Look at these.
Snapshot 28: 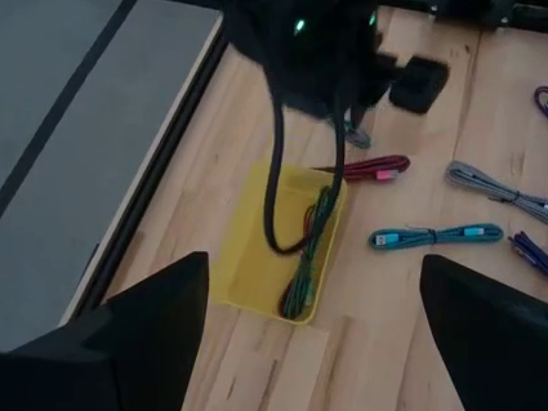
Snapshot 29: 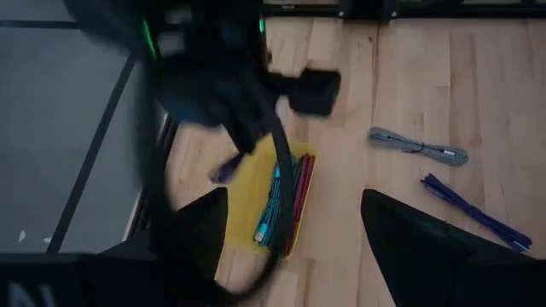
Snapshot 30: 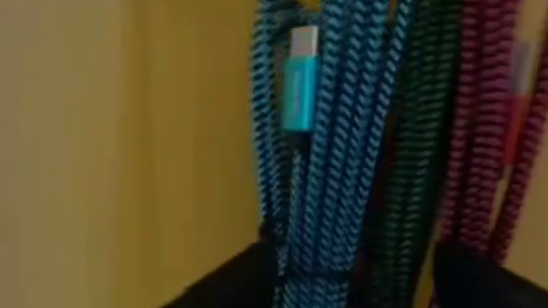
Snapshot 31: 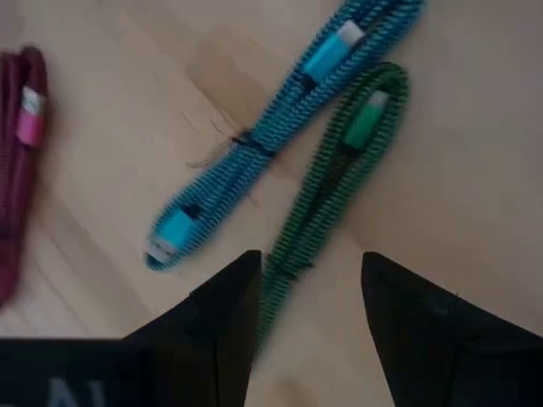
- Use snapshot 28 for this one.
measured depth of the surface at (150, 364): 7.0 cm.
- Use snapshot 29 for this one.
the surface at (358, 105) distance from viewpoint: 53.9 cm.
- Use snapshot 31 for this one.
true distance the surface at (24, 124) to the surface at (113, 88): 6.1 cm.
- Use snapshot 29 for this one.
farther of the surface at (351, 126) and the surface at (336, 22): The surface at (336, 22).
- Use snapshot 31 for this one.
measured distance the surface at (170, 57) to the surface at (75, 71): 6.7 cm.
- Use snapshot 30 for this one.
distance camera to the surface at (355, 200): 9.7 cm.
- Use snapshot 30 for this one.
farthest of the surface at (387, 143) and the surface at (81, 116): The surface at (81, 116).
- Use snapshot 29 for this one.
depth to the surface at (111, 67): 188.6 cm.
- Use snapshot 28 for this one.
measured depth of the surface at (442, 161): 57.8 cm.
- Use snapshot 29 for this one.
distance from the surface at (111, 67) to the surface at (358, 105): 193.3 cm.
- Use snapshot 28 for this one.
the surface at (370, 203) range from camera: 56.6 cm.
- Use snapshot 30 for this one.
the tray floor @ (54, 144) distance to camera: 13.9 cm.
